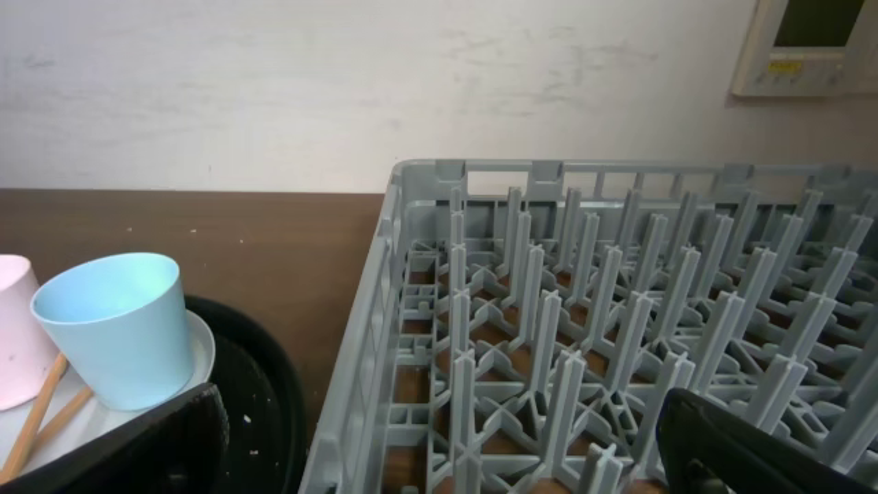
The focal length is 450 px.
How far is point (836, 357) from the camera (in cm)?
32.2
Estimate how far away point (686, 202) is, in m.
0.414
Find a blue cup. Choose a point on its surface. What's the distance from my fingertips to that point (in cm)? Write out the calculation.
Where the fingertips would meet: pixel (434, 409), depth: about 9.5 cm
Blue cup: pixel (139, 310), depth: about 25.2 cm
Ahead = object depth - fingertip depth = 25.2 - 9.5 = 15.7 cm
Right of the fingertips: about -16.9 cm
Down from the fingertips: about 0.2 cm
Straight-line distance = sqrt(ahead^2 + right^2 + down^2) = sqrt(15.7^2 + (-16.9)^2 + 0.2^2) = 23.1 cm
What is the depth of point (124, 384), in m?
0.275
